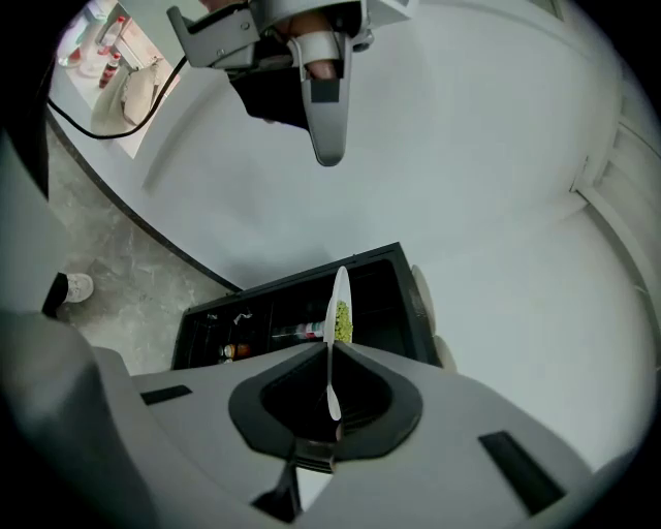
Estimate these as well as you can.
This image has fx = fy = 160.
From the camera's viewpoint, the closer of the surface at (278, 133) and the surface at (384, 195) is the surface at (278, 133).
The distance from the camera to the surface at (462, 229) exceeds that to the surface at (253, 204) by 113 millimetres.
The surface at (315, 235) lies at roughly 677 millimetres from the camera.
